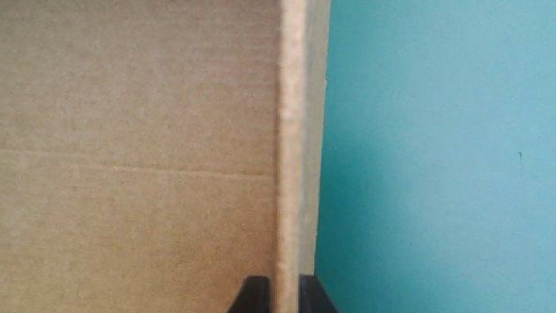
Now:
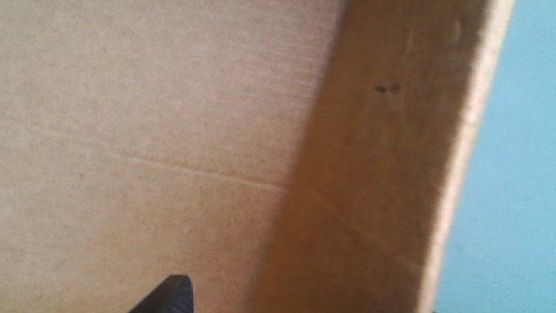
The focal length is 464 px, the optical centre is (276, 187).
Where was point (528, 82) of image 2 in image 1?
[422, 197]
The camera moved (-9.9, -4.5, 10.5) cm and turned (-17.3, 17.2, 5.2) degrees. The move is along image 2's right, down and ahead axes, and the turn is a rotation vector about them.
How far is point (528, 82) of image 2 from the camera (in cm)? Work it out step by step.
In image 1: (422, 197)
Lens distortion: small
Without the rotation = (422, 197) rotated by (17.3, -17.2, -5.2) degrees = (274, 48)
Disparity in x = 274 - 528 = -254 px
Pixels from centre = 274 - 276 = -2 px
Depth = (focal length × move right - pixels from centre × move ahead) / disparity = (464 × (-9.9) - (-2) × 10.5) / (-254) = (-4593.6 - (-21)) / (-254) = -4572.6 / (-254) = 18.0 cm
